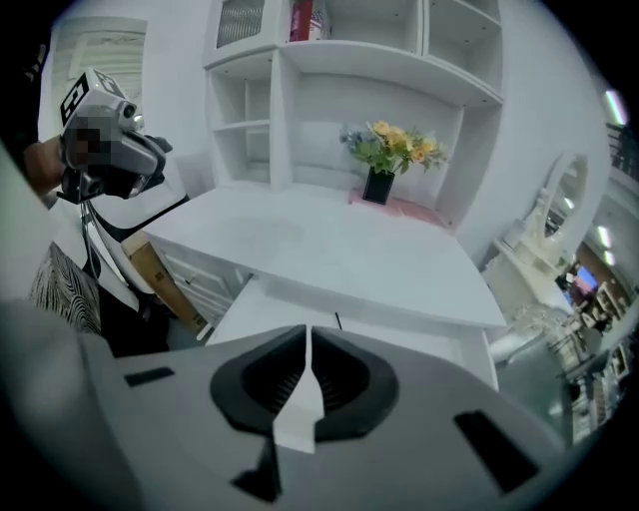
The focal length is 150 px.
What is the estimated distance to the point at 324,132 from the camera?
0.546m

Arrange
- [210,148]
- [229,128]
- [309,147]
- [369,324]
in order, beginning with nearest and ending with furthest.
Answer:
[369,324], [229,128], [210,148], [309,147]

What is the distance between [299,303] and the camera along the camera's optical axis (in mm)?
349

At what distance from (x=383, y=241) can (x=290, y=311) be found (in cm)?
28.8

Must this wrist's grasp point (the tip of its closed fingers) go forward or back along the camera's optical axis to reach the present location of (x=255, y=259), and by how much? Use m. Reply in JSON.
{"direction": "forward", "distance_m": 0.166}

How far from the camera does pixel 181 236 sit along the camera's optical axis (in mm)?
301

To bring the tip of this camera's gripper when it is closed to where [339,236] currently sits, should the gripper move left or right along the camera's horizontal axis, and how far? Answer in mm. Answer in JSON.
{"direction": "right", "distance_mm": 70}

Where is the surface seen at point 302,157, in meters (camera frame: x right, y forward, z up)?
(-0.055, 0.636, 0.460)

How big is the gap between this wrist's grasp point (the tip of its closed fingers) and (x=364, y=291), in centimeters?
16.3

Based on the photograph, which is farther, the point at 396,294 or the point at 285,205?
the point at 285,205

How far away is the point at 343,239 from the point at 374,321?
20.8cm

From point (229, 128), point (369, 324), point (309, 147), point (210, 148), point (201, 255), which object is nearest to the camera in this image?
point (201, 255)

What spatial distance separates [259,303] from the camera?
336 millimetres

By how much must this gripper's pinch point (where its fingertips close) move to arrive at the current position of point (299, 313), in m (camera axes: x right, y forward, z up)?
(-0.027, 0.225, -0.082)

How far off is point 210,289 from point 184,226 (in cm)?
19.4

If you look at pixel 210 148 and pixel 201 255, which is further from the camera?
pixel 210 148

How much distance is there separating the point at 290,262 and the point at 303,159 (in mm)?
592

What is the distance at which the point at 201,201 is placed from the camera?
1.499 ft

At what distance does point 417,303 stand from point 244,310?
0.325 meters

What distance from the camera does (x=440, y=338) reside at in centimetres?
29.1

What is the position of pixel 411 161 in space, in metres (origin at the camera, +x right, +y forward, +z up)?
(0.270, 0.333, 0.258)

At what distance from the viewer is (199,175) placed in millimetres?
802

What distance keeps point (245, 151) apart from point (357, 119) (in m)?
0.556

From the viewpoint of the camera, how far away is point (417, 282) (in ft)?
0.870

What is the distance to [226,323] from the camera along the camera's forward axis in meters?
0.224

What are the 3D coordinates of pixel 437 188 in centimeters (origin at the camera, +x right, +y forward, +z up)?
(57.7, 55.3, 31.2)

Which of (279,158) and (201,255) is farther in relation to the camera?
(279,158)
